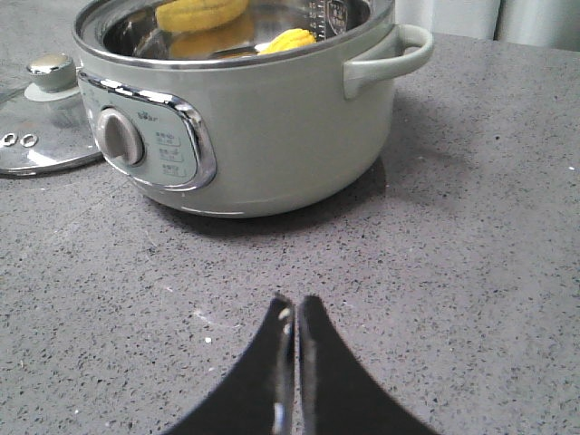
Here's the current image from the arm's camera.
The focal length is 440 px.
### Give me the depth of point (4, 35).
About 74 cm.

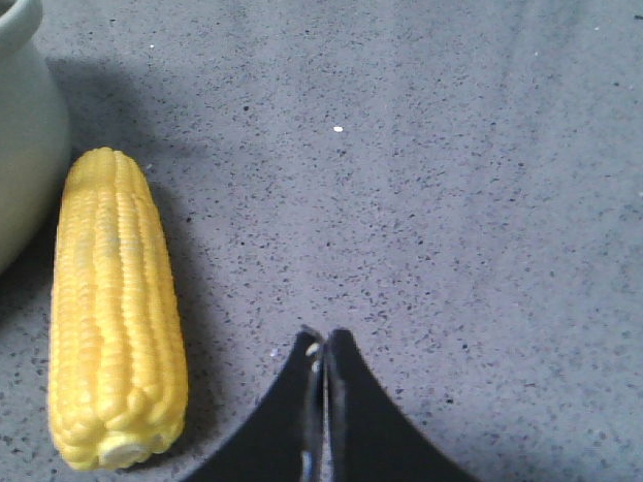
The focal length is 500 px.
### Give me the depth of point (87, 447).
About 17 cm.

